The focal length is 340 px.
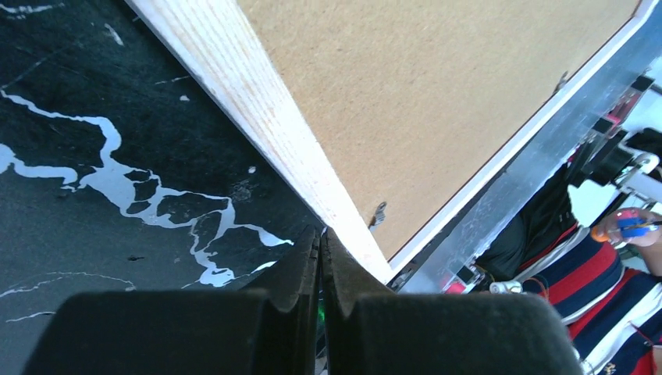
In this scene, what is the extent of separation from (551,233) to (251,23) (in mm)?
1142

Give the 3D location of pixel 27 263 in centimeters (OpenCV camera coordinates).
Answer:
(-8.0, 2.0, 9.0)

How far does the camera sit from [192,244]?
127 millimetres

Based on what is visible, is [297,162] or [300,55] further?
[297,162]

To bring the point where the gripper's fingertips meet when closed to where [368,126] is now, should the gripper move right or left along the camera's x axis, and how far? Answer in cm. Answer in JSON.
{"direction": "right", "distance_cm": 2.1}

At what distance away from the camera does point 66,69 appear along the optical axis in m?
0.069

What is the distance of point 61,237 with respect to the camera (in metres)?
0.091

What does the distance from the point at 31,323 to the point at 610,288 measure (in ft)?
3.724

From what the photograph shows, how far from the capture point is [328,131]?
4.89 inches

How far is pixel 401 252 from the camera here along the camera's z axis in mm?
288

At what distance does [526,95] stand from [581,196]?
40.69 inches

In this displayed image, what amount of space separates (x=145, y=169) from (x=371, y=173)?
10.3 centimetres

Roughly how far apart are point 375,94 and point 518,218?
0.966 metres

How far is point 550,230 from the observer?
986 mm

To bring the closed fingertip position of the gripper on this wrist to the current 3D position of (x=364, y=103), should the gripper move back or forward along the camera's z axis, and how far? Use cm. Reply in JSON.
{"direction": "back", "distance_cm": 2.1}

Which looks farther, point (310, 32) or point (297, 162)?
point (297, 162)

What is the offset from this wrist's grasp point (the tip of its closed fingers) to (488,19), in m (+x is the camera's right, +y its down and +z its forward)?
(0.076, -0.095, 0.001)

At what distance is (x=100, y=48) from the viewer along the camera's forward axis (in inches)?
2.79

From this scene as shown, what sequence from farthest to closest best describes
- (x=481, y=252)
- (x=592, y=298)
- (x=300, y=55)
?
(x=592, y=298), (x=481, y=252), (x=300, y=55)

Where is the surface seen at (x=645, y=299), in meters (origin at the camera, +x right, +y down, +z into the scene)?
(0.797, 0.270, 0.830)

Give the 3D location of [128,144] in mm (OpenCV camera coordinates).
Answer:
(-51, -12, 88)

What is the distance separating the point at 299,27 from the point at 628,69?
69.2 cm

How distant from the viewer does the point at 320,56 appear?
0.100 m

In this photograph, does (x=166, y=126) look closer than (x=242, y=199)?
Yes

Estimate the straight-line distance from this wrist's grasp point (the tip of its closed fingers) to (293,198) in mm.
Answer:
19

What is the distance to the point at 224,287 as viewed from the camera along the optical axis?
0.525 feet

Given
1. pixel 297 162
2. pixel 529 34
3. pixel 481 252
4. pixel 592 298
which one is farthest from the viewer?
pixel 592 298
